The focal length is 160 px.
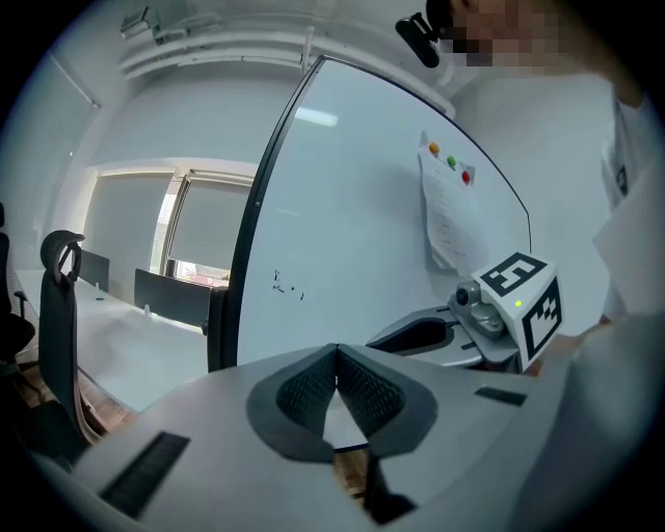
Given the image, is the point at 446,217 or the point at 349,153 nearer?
the point at 349,153

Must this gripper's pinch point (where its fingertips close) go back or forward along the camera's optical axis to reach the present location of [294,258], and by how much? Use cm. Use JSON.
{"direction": "forward", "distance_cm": 8.7}

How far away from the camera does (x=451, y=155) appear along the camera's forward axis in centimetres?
28.9

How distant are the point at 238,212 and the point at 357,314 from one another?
1100mm

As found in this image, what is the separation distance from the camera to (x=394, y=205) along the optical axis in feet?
0.773

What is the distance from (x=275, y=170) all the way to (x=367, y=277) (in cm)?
19.8

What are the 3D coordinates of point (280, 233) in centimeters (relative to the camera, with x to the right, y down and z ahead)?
(-6.8, -4.2, 19.2)

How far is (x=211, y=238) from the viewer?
90.4 centimetres

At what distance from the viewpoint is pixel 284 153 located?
191 millimetres

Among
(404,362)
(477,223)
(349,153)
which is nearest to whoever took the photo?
(404,362)

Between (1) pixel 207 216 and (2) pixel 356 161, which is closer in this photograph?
(2) pixel 356 161

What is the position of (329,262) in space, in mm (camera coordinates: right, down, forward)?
(-5, -5, 209)

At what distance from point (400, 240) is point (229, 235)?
1086 millimetres

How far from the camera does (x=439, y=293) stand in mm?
261

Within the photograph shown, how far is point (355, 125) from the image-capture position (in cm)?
22.1

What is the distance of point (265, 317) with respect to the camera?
0.614 ft

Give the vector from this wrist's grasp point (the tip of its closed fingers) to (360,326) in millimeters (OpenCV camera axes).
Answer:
(31, 36, 110)

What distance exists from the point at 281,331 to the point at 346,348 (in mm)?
124

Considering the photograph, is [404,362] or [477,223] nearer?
[404,362]

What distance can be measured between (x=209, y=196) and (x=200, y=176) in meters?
0.199

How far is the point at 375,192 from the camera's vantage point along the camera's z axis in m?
0.227

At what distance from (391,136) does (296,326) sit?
0.368 meters

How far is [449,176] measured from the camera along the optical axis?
0.918ft

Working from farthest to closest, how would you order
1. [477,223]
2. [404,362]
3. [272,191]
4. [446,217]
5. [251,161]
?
[251,161] > [477,223] > [446,217] > [272,191] > [404,362]

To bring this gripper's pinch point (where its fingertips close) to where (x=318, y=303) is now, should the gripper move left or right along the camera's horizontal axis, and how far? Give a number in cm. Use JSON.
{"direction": "left", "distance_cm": 2.8}

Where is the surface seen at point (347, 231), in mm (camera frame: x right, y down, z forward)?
(20, -49, 215)

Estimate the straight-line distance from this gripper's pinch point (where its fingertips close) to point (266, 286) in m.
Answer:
0.124
